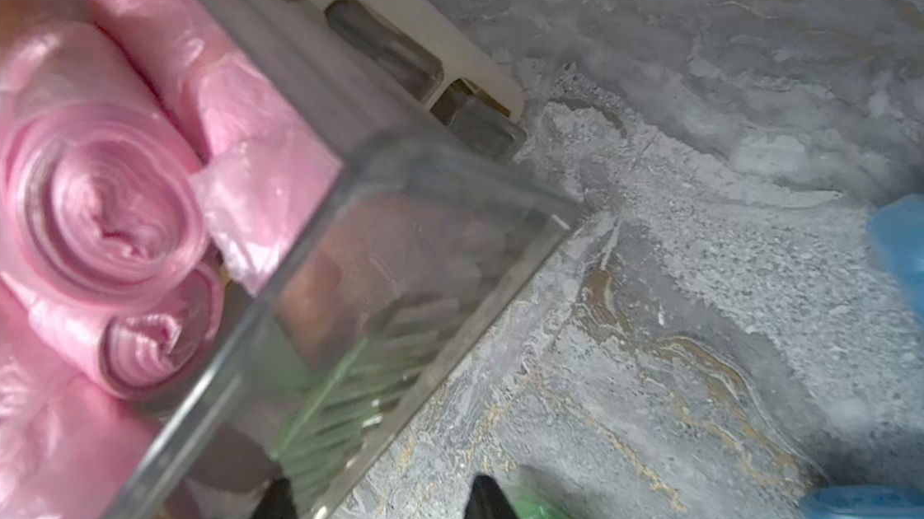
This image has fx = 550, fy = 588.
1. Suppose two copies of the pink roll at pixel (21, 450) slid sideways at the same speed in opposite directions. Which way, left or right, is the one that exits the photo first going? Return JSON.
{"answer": "left"}
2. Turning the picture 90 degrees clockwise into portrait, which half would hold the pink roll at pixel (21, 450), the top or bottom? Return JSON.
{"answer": "top"}
